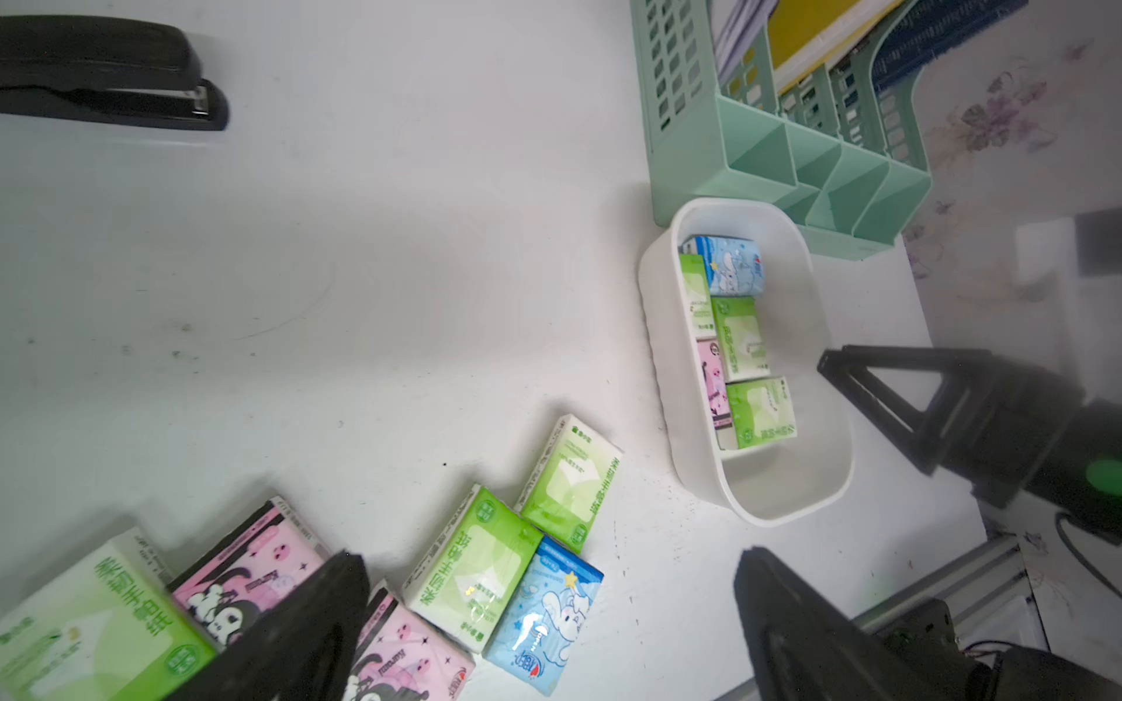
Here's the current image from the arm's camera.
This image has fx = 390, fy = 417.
- If this photo were rotated a quarter turn clockwise, would the black stapler end up above or below the light green pack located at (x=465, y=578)?
- Above.
- When passing the light green pack over to the black stapler, does the object travel rightward in the photo?
- No.
